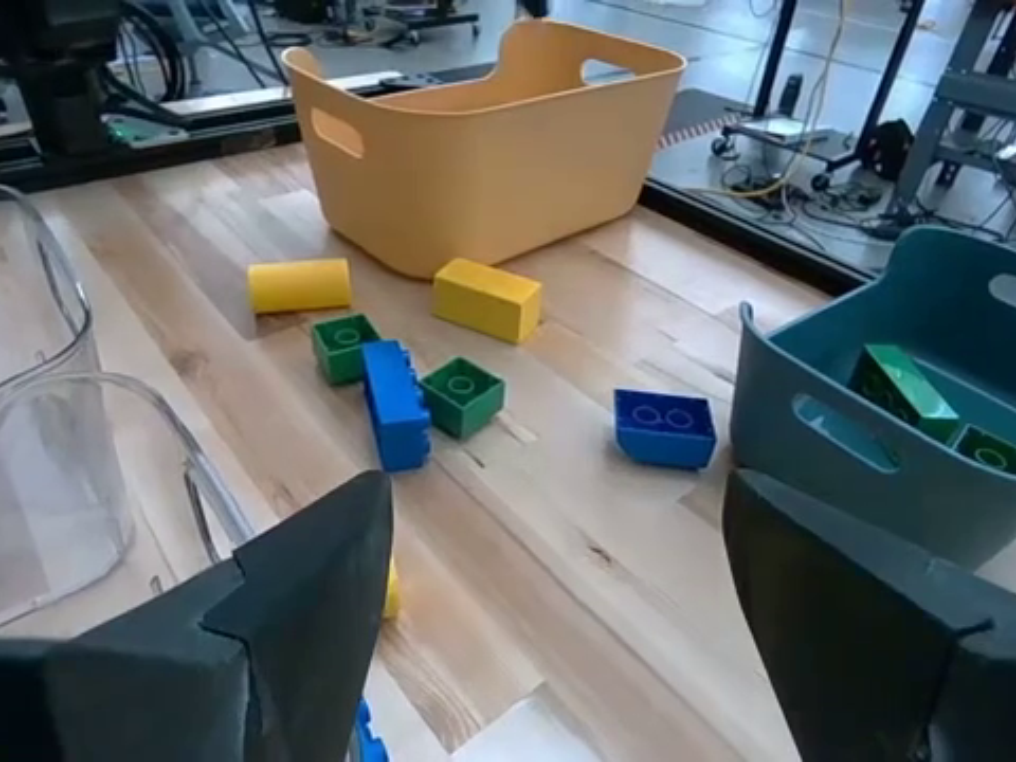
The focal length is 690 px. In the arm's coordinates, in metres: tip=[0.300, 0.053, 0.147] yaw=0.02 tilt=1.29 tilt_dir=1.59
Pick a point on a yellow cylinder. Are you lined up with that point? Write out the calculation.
Yellow cylinder: pixel (286, 284)
Where the gripper would land if lowered straight down: below the image
Gap right in the image ≈ -0.132 m
Gap up in the image ≈ 0.289 m
Image right, in the arm's axes = (cos(yaw), sin(yaw)) = (cos(0.02), sin(0.02)) = (1.000, 0.020)
Image up, in the arm's axes = (-sin(yaw), cos(yaw)) = (-0.020, 1.000)
Move = gap right × image right + gap up × image up = -0.132 × (1.000, 0.020) + 0.289 × (-0.020, 1.000) = (-0.138, 0.286) m
Goal = tip + move = (0.300, 0.053) + (-0.138, 0.286) = (0.162, 0.339) m
Distance to move = √((-0.138)² + 0.286²) = 0.318 m
Lined up (within 0.02 m)? 0.318 ≥ 0.02, so no
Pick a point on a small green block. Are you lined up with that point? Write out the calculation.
Small green block: pixel (466, 392)
Where the gripper would land if lowered straight down: below the image
Gap right in the image ≈ -0.021 m
Gap up in the image ≈ 0.196 m
Image right, in the arm's axes = (cos(yaw), sin(yaw)) = (cos(0.02), sin(0.02)) = (1.000, 0.020)
Image up, in the arm's axes = (-sin(yaw), cos(yaw)) = (-0.020, 1.000)
Move = gap right × image right + gap up × image up = -0.021 × (1.000, 0.020) + 0.196 × (-0.020, 1.000) = (-0.025, 0.196) m
Goal = tip + move = (0.300, 0.053) + (-0.025, 0.196) = (0.275, 0.249) m
Distance to move = √((-0.025)² + 0.196²) = 0.198 m
Lined up (within 0.02 m)? 0.198 ≥ 0.02, so no
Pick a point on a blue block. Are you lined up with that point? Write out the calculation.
Blue block: pixel (663, 422)
Where the gripper would land if lowered straight down: below the image
Gap right in the image ≈ 0.076 m
Gap up in the image ≈ 0.182 m
Image right, in the arm's axes = (cos(yaw), sin(yaw)) = (cos(0.02), sin(0.02)) = (1.000, 0.020)
Image up, in the arm's axes = (-sin(yaw), cos(yaw)) = (-0.020, 1.000)
Move = gap right × image right + gap up × image up = 0.076 × (1.000, 0.020) + 0.182 × (-0.020, 1.000) = (0.072, 0.184) m
Goal = tip + move = (0.300, 0.053) + (0.072, 0.184) = (0.372, 0.237) m
Distance to move = √(0.072² + 0.184²) = 0.198 m
Lined up (within 0.02 m)? 0.198 ≥ 0.02, so no
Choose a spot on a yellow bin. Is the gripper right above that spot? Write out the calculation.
Yellow bin: pixel (470, 170)
Where the gripper would land if lowered straight down: below the image
Gap right in the image ≈ -0.023 m
Gap up in the image ≈ 0.331 m
Image right, in the arm's axes = (cos(yaw), sin(yaw)) = (cos(0.02), sin(0.02)) = (1.000, 0.020)
Image up, in the arm's axes = (-sin(yaw), cos(yaw)) = (-0.020, 1.000)
Move = gap right × image right + gap up × image up = -0.023 × (1.000, 0.020) + 0.331 × (-0.020, 1.000) = (-0.030, 0.331) m
Goal = tip + move = (0.300, 0.053) + (-0.030, 0.331) = (0.270, 0.384) m
Distance to move = √((-0.030)² + 0.331²) = 0.332 m
Lined up (within 0.02 m)? 0.332 ≥ 0.02, so no
